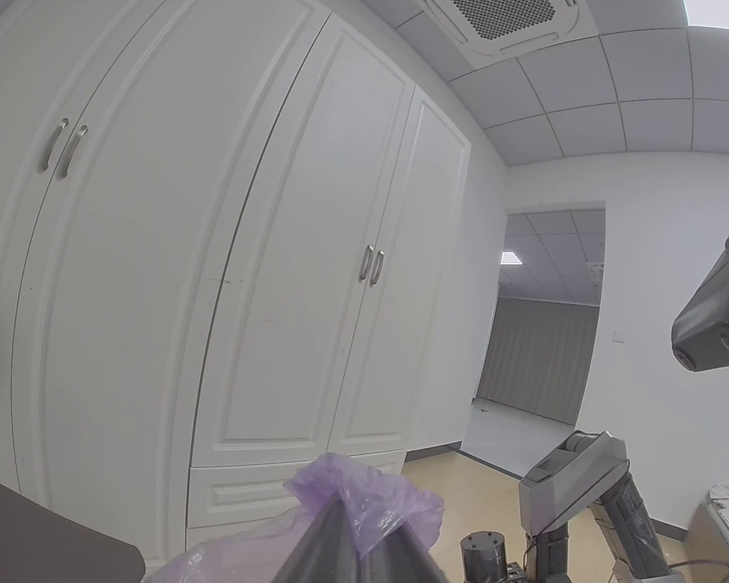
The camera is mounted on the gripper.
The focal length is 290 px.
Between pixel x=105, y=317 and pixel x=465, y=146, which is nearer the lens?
pixel x=105, y=317

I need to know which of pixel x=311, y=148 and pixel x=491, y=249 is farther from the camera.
pixel x=491, y=249

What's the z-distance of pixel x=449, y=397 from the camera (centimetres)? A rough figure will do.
224 cm

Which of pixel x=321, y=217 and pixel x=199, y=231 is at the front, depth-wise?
pixel x=199, y=231

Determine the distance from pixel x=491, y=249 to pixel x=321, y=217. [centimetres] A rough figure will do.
224 cm

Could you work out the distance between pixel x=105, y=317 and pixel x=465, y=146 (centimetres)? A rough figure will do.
138 cm

